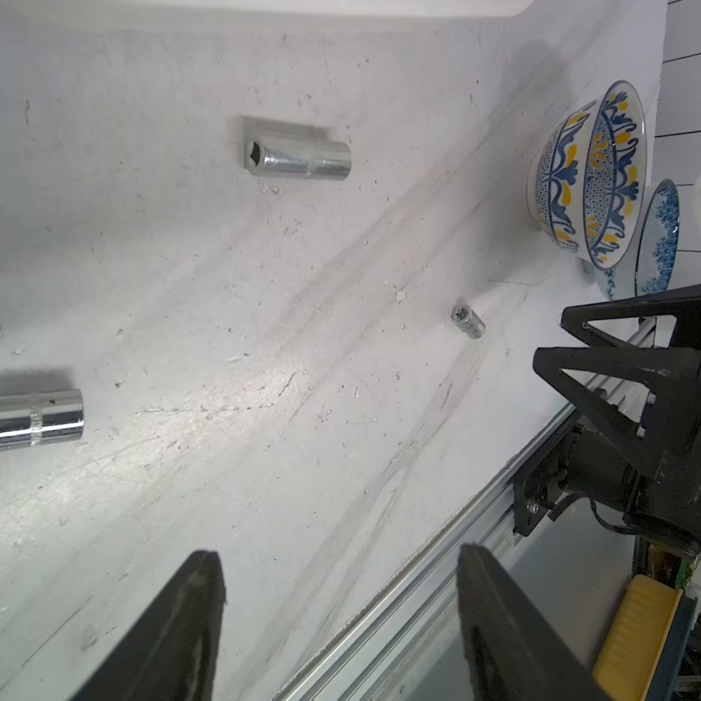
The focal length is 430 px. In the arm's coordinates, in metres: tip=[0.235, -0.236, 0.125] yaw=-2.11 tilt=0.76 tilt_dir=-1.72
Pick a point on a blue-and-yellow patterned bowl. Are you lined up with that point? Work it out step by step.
Blue-and-yellow patterned bowl: at (587, 173)
Spot straight below the gripper: (150, 411)
Gap right in the image ≈ 0.267 m
Gap up in the image ≈ 0.101 m
Image right, in the arm's axes = (cos(yaw), sin(yaw)) = (cos(-2.11), sin(-2.11)) = (-0.513, -0.858)
Image up, in the arm's axes = (-sin(yaw), cos(yaw)) = (0.858, -0.513)
Move = gap right × image right + gap up × image up = 0.267 × (-0.513, -0.858) + 0.101 × (0.858, -0.513) = (-0.050, -0.281) m
Goal = tip + move = (0.235, -0.236) + (-0.050, -0.281) = (0.185, -0.517) m
Length of the move = √((-0.050)² + (-0.281)²) = 0.285 m
Lined up (within 0.02 m)? 0.285 ≥ 0.02, so no
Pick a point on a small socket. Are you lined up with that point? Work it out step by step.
Small socket: at (467, 321)
Spot straight below the gripper: (150, 411)
Gap right in the image ≈ 0.217 m
Gap up in the image ≈ 0.007 m
Image right, in the arm's axes = (cos(yaw), sin(yaw)) = (cos(-2.11), sin(-2.11)) = (-0.513, -0.858)
Image up, in the arm's axes = (-sin(yaw), cos(yaw)) = (0.858, -0.513)
Move = gap right × image right + gap up × image up = 0.217 × (-0.513, -0.858) + 0.007 × (0.858, -0.513) = (-0.105, -0.190) m
Goal = tip + move = (0.235, -0.236) + (-0.105, -0.190) = (0.130, -0.426) m
Length of the move = √((-0.105)² + (-0.190)²) = 0.217 m
Lined up (within 0.02 m)? 0.217 ≥ 0.02, so no
